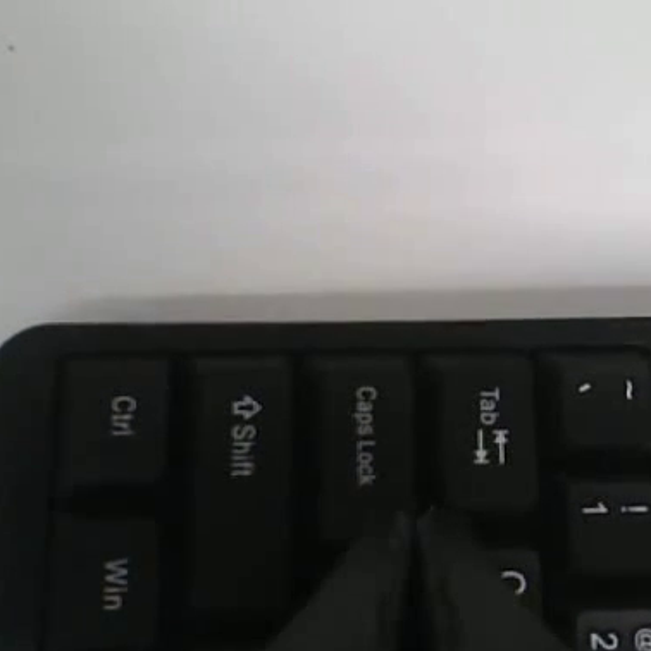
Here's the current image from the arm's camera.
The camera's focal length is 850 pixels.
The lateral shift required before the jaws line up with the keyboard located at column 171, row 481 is 0.037 meters to the left.
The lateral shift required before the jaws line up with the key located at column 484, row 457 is 0.011 meters to the right.
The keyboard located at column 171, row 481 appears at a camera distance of 0.130 meters.
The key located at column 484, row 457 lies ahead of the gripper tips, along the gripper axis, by 0.018 meters.
